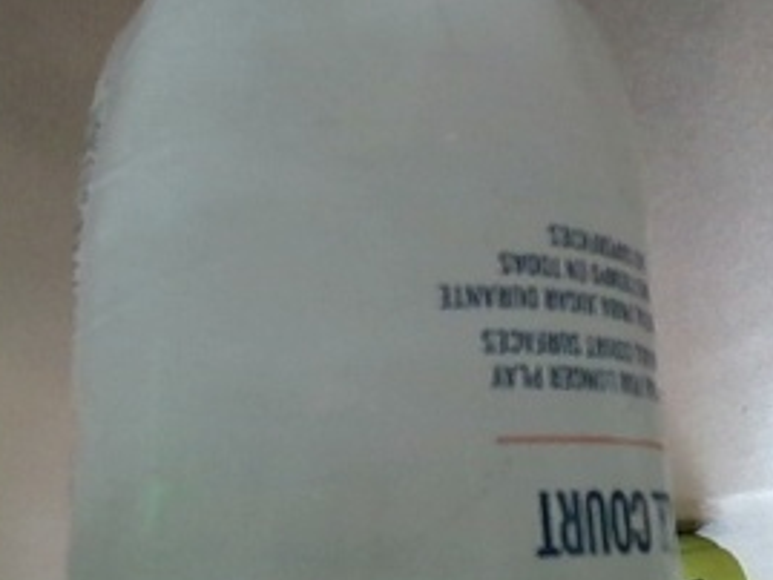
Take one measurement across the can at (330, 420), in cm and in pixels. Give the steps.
True size ≈ 6.2 cm
Edge pixels: (79, 420), (662, 420)
Apparent size = 662 - 79 = 583 px
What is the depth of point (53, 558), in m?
0.541
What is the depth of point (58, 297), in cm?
30.4
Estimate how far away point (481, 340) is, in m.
0.110
